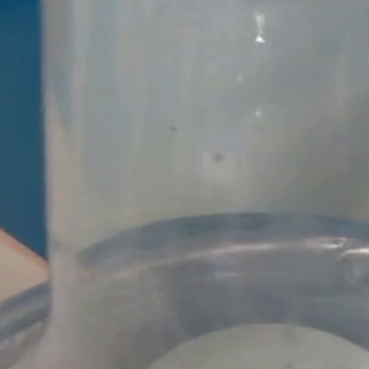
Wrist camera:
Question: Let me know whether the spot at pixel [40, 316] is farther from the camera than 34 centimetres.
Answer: no

